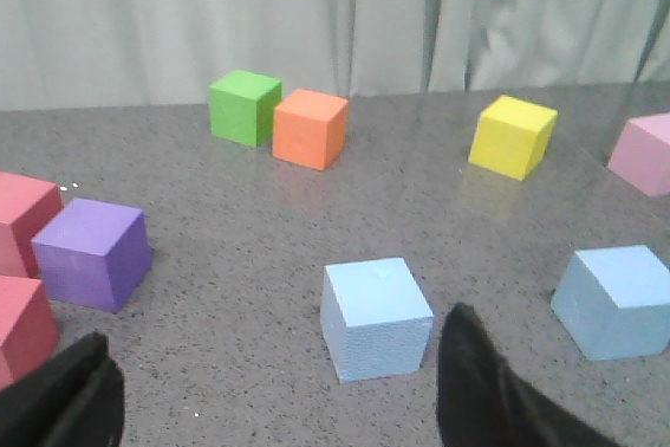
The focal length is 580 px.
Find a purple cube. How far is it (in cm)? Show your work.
Pixel: (91, 251)
Edges: (32, 241), (149, 264)
Size in pixels = √((149 − 32)² + (264 − 241)²) = 119 px
Actual size ≈ 9.4 cm
Depth = focal length × actual size / size in pixels = 580 × 9.4 / 119 = 45.8 cm
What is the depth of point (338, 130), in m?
0.625
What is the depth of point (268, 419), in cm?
38.7
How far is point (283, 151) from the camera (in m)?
0.633
